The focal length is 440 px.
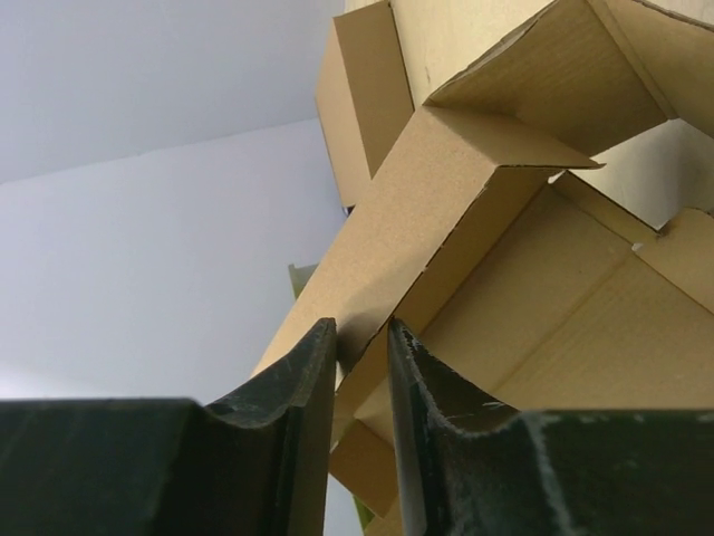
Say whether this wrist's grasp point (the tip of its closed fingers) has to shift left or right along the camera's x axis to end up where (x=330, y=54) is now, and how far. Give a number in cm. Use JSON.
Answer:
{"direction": "left", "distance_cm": 3.6}

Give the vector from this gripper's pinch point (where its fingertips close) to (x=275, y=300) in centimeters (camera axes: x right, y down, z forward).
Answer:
(-16.6, 3.0, 66.2)

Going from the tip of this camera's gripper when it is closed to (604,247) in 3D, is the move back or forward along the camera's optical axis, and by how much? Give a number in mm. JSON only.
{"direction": "forward", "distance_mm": 47}

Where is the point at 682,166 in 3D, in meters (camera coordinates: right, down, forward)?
(0.128, -0.044, 0.176)

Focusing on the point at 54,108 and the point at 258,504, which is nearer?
the point at 258,504

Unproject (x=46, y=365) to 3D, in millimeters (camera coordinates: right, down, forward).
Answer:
(-548, 156, 743)

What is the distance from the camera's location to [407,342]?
0.386 feet

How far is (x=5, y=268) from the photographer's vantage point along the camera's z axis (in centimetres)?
75.8

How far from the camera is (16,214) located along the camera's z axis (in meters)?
0.774

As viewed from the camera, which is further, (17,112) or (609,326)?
(17,112)

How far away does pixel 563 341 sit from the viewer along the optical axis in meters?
0.215

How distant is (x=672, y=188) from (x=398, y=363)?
151 millimetres

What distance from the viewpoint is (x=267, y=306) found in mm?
808

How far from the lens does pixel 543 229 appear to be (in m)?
0.207

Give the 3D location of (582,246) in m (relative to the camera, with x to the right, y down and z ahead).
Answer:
(0.100, -0.013, 0.201)

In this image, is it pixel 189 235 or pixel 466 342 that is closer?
pixel 466 342

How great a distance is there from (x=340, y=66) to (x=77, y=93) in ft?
1.400

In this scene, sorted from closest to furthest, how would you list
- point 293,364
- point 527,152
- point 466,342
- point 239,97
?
point 293,364 < point 527,152 < point 466,342 < point 239,97

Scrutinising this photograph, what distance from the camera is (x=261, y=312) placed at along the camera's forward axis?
80.5 centimetres

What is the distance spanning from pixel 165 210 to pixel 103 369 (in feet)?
0.986

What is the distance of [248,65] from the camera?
67.4 cm

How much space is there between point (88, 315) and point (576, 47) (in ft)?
2.786

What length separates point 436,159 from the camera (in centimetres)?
13.3

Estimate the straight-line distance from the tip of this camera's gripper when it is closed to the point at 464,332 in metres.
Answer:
0.105

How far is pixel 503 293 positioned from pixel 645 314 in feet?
0.205

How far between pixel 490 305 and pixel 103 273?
2.523 feet

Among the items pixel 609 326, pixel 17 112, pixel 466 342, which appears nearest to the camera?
pixel 609 326
